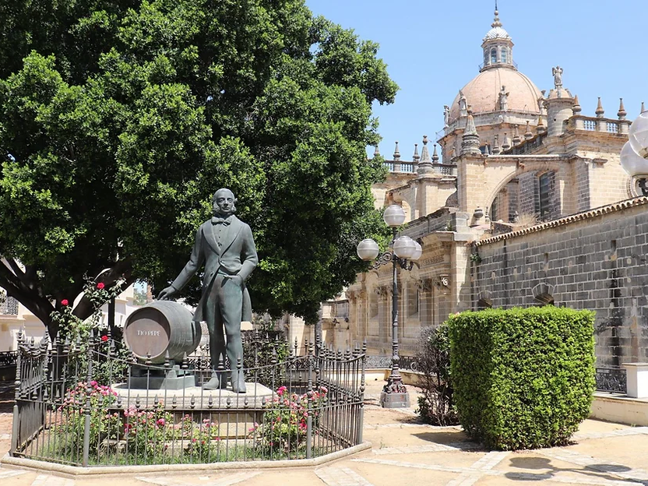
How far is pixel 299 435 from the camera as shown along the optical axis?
8.08m

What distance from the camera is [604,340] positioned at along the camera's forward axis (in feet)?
55.8

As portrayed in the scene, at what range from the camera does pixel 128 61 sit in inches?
537

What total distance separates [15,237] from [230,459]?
7804mm

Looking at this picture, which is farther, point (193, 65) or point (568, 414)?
point (193, 65)

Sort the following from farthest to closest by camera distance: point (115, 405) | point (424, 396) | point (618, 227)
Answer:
1. point (618, 227)
2. point (424, 396)
3. point (115, 405)

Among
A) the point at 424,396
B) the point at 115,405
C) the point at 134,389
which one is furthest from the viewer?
the point at 424,396

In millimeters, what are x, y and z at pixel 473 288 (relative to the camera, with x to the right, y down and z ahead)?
(5391, 1647, 23977)

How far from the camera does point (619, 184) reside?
1151 inches

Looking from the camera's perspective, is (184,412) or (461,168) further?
(461,168)

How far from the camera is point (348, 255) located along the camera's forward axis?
16.2m

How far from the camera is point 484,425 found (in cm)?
891

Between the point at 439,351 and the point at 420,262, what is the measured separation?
15.6 m

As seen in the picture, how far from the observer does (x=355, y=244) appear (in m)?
16.2

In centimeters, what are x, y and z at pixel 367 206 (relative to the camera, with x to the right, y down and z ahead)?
(99, -85, 1529)

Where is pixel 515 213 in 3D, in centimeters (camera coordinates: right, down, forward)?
(1027, -156, 3540)

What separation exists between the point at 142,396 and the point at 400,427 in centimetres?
444

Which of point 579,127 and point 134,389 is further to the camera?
point 579,127

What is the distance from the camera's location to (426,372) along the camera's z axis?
11582 millimetres

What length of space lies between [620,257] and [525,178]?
19282 millimetres

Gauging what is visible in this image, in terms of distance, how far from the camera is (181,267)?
14.2 meters

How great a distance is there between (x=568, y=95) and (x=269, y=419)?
94.9 ft

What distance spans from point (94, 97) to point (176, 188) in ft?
8.00
